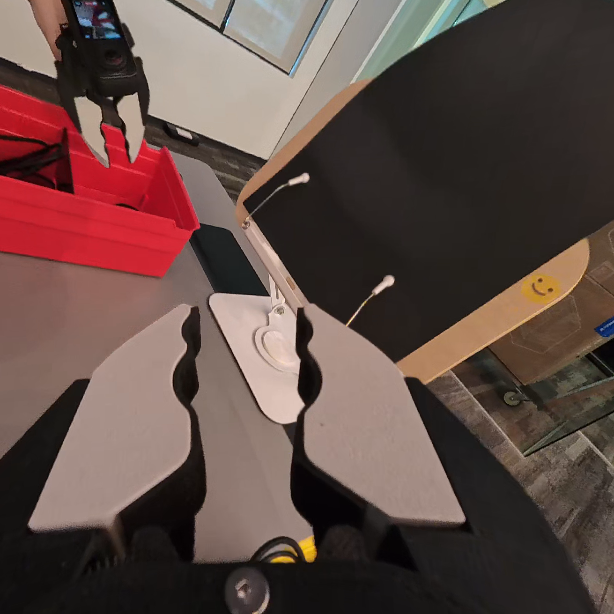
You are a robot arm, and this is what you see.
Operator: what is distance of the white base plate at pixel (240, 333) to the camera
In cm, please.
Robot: 53.6 cm
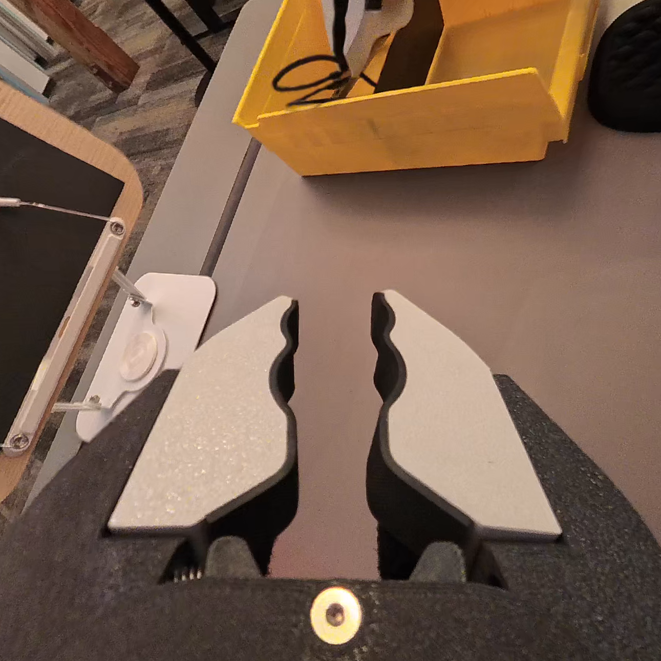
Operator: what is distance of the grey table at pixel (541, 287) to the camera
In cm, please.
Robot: 30.9 cm
